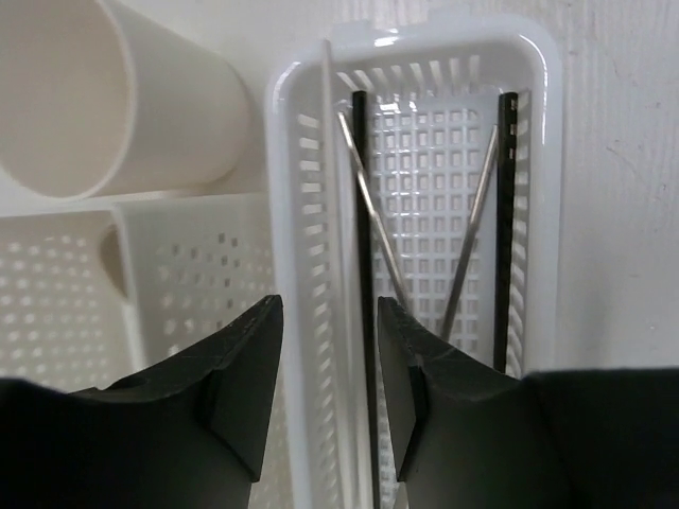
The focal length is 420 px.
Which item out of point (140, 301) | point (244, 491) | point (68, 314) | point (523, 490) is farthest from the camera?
point (68, 314)

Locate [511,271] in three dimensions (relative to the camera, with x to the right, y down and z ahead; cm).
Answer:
(7.5, 0.5, 18.4)

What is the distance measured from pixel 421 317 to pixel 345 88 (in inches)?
4.33

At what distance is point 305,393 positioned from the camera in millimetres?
205

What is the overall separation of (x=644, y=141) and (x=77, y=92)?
9.38 inches

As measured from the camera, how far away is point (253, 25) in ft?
0.650

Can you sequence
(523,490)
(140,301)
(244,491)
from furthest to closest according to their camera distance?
(140,301) → (244,491) → (523,490)

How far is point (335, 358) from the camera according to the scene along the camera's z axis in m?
0.209

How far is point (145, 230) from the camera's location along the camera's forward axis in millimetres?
125

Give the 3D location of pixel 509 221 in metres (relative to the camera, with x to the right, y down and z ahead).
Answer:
(0.072, -0.017, 0.177)

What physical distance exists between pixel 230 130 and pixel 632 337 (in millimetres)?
198

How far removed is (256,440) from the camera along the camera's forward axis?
104 millimetres

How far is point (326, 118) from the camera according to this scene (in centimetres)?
18.8

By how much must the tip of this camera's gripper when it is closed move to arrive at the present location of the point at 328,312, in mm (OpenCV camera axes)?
(-1, 9, 56)

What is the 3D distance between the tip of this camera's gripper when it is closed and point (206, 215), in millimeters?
56

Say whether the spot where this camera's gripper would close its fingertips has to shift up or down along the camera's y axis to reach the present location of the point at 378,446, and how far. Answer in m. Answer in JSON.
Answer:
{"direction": "down", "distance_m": 0.081}

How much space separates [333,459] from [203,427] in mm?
175

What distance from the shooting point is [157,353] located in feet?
0.422

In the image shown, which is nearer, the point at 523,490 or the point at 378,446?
the point at 523,490

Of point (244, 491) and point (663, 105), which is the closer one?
point (244, 491)

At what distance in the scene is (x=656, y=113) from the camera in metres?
0.159

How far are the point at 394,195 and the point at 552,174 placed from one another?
0.219 feet

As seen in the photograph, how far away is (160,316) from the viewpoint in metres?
0.130

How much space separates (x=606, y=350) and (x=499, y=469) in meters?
0.172

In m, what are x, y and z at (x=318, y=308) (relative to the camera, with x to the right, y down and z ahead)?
(-0.012, 0.024, 0.206)

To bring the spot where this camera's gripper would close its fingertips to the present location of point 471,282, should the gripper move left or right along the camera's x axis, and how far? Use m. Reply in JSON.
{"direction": "right", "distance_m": 0.064}

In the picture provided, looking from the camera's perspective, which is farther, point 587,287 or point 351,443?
point 351,443
